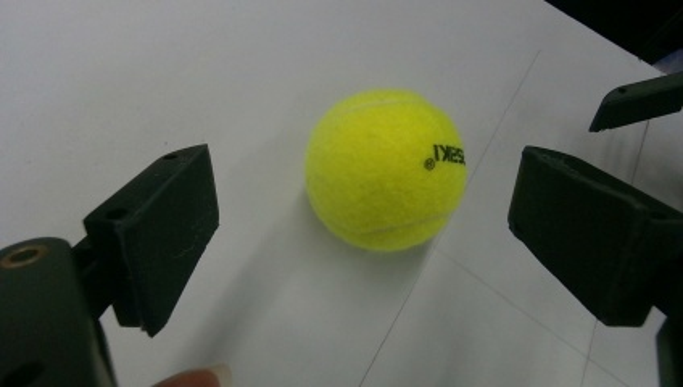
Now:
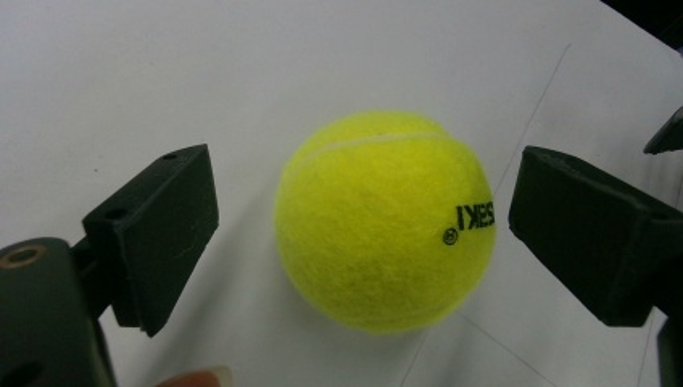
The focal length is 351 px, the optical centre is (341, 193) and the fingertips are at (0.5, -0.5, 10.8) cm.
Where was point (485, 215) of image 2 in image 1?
[455, 155]
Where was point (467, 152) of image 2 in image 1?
[443, 113]
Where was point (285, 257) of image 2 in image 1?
[315, 188]
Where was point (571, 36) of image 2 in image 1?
[542, 44]
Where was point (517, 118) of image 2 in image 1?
[495, 108]
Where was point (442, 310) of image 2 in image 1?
[427, 223]
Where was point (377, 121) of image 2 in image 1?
[378, 93]
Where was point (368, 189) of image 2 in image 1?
[373, 132]
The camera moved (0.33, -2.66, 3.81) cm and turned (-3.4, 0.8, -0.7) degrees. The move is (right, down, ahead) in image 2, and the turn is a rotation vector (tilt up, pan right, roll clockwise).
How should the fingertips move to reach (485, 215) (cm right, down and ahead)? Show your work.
Same point in image 1: (455, 155)
Lens distortion: small
Without the rotation = (455, 155) rotated by (3.4, -0.8, 0.7) degrees = (451, 135)
Shift in y = 135 − 215 = -80 px
Pixels from centre = 135 − 193 = -58 px
Depth = (focal length × move down − pixels from centre × move ahead) / shift = (351 × (-2.66) − (-58) × 3.81) / (-80) = (-933.66 − (-220.98)) / (-80) = -712.68 / (-80) = 8.9 cm
Right of the camera = (x − centre x) × depth / focal length = (485 − 341) × 8.9 / 351 = 3.7 cm
Down from the camera = (y − centre y) × depth / focal length = (215 − 193) × 8.9 / 351 = 0.6 cm
From the fingertips = (right, down, depth) − fingertips = (3.7, 0.6, 8.9) − (0.5, -0.5, 10.8) = (3.2, 1.1, -1.9) cm
Would closing now pinch that exact spot? maybe
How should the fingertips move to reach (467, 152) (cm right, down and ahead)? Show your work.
Same point in image 1: (443, 113)
Lens distortion: small
Without the rotation = (443, 113) rotated by (3.4, -0.8, 0.7) degrees = (440, 92)
Shift in y = 92 − 152 = -60 px
Pixels from centre = 92 − 193 = -101 px
Depth = (focal length × move down − pixels from centre × move ahead) / shift = (351 × (-2.66) − (-101) × 3.81) / (-60) = (-933.66 − (-384.81)) / (-60) = -548.85 / (-60) = 9.1 cm
Right of the camera = (x − centre x) × depth / focal length = (467 − 341) × 9.1 / 351 = 3.3 cm
Down from the camera = (y − centre y) × depth / focal length = (152 − 193) × 9.1 / 351 = -1.1 cm
From the fingertips = (right, down, depth) − fingertips = (3.3, -1.1, 9.1) − (0.5, -0.5, 10.8) = (2.8, -0.6, -1.7) cm
Would closing now pinch that exact spot? maybe
